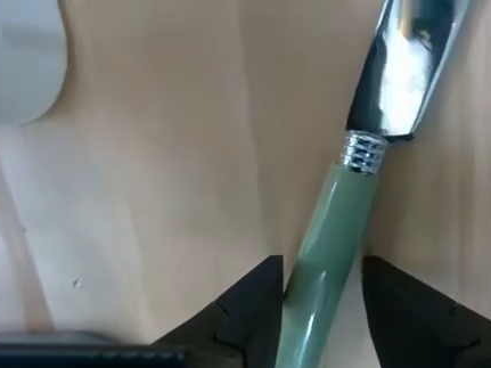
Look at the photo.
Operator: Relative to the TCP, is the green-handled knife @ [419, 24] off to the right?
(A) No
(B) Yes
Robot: B
